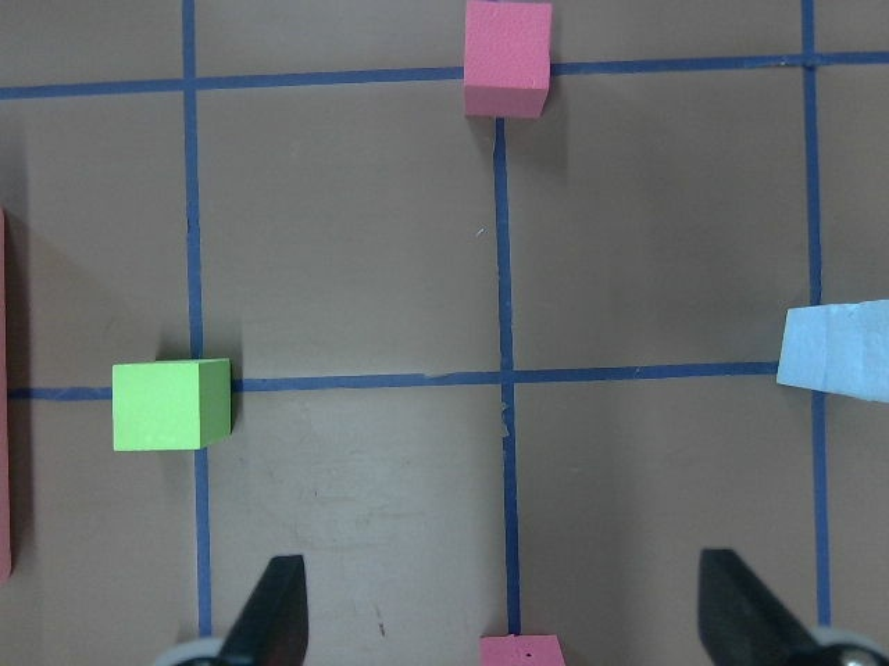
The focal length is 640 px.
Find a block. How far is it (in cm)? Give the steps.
Location: (507, 33)
Opposite edges: (464, 58), (549, 60)
Size in the image = √((549 − 464)² + (60 − 58)²) = 85 px
Actual size ≈ 5.8 cm
Distance from the camera = focal length × actual size ÷ size in the image = 640 × 5.8 ÷ 85 = 43.7 cm
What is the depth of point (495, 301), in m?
0.501
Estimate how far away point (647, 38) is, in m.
0.500
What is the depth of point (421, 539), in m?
0.500
